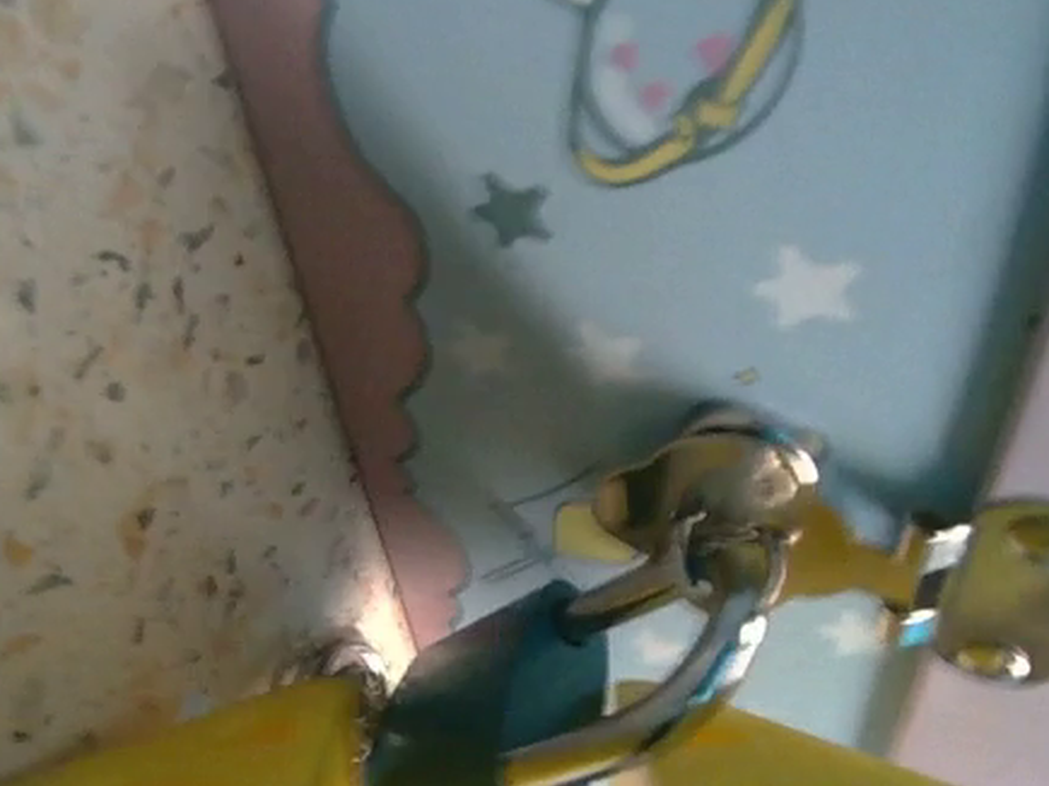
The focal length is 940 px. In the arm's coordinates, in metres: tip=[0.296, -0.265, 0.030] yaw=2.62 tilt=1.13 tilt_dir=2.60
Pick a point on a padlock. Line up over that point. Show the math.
Padlock: at (461, 751)
Spot straight below the gripper: (417, 706)
Error right in the picture ≈ -0.007 m, after correcting for the viewing angle (in raw pixels, the point is right of the landing spot)
Error up in the picture ≈ 0.005 m, after correcting for the viewing angle (in raw pixels, the point is below the landing spot)
Picture right, in the arm's axes = (cos(yaw), sin(yaw)) = (cos(2.62), sin(2.62)) = (-0.867, 0.498)
Picture up, in the arm's axes = (-sin(yaw), cos(yaw)) = (-0.498, -0.867)
Move = error right * picture right + error up * picture up = -0.007 * (-0.867, 0.498) + 0.005 * (-0.498, -0.867) = (0.004, -0.008) m
New position = tip + move = (0.296, -0.265) + (0.004, -0.008) = (0.300, -0.273) m
Length of the move = sqrt(0.004^2 + (-0.008)^2) = 0.009 m
Lined up before moving (within 0.02 m)? 0.009 < 0.02, so yes
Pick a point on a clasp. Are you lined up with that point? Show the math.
Clasp: at (707, 495)
Spot straight below the gripper: (417, 706)
Error right in the picture ≈ 0.012 m
Error up in the picture ≈ 0.025 m
Picture right, in the arm's axes = (cos(yaw), sin(yaw)) = (cos(2.62), sin(2.62)) = (-0.867, 0.498)
Picture up, in the arm's axes = (-sin(yaw), cos(yaw)) = (-0.498, -0.867)
Move = error right * picture right + error up * picture up = 0.012 * (-0.867, 0.498) + 0.025 * (-0.498, -0.867) = (-0.023, -0.016) m
New position = tip + move = (0.296, -0.265) + (-0.023, -0.016) = (0.273, -0.281) m
Length of the move = sqrt((-0.023)^2 + (-0.016)^2) = 0.028 m
Lined up (within 0.02 m)? 0.028 >= 0.02, so no
